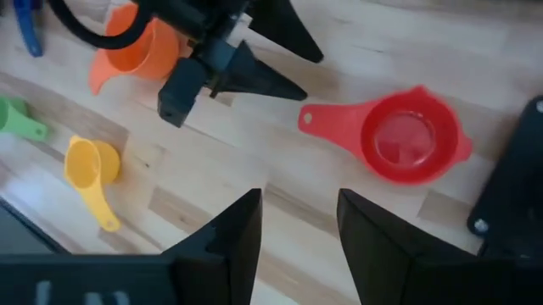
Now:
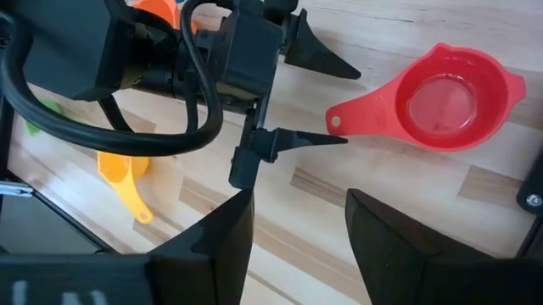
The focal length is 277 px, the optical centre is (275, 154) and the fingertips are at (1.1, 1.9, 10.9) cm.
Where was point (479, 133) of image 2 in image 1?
[431, 172]
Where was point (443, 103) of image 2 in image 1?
[406, 138]
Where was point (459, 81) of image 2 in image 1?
[423, 122]
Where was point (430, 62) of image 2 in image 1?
[403, 98]
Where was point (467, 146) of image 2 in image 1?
[420, 182]
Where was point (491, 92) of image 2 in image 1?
[446, 140]
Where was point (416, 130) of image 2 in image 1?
[378, 159]
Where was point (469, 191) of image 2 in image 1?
[426, 213]
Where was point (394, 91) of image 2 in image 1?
[365, 114]
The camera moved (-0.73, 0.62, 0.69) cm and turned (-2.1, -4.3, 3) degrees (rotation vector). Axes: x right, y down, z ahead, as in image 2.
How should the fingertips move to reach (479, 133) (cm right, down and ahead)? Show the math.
Match in image 1: (431, 172)
Lens distortion: too large to triangulate
Depth ≈ 20.4 cm
Right of the camera ≈ 15.3 cm
Down from the camera ≈ -1.6 cm
From the fingertips = (right, down, depth) - fingertips = (15.3, -1.6, 20.4) - (1.1, 1.9, 10.9) = (14.2, -3.5, 9.5) cm
Would the fingertips close on that exact spot? no
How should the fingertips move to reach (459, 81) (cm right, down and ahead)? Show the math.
Match in image 1: (423, 122)
Lens distortion: too large to triangulate
Depth ≈ 23.6 cm
Right of the camera ≈ 15.9 cm
Down from the camera ≈ -6.3 cm
From the fingertips = (right, down, depth) - fingertips = (15.9, -6.3, 23.6) - (1.1, 1.9, 10.9) = (14.8, -8.2, 12.7) cm
Would the fingertips close on that exact spot? no
